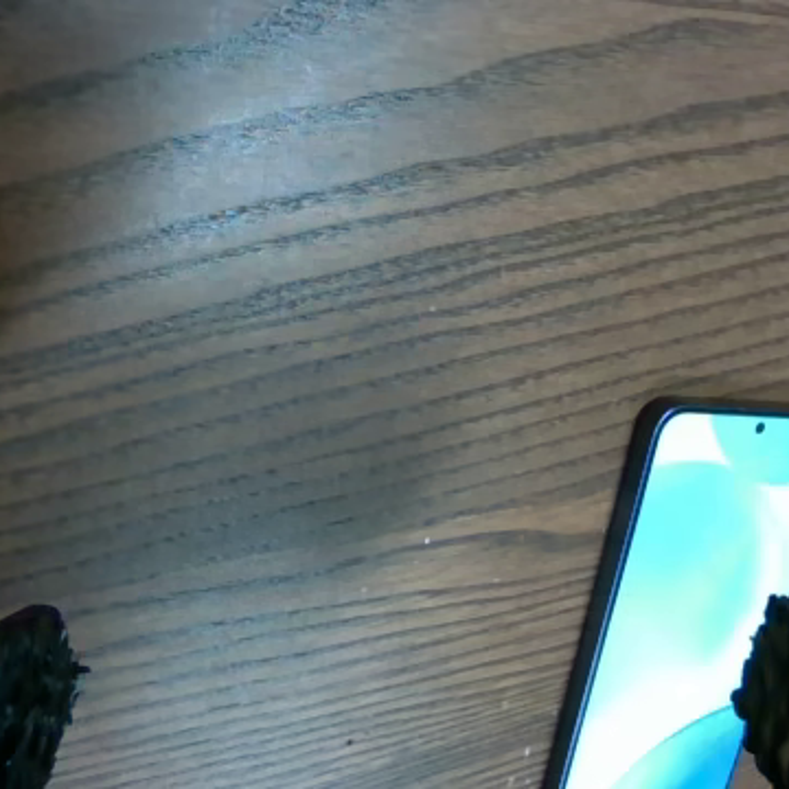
How far does the phone seen at column 733, row 461 sit from the gripper fingertips? Use centimetres. Just the number. 13.9
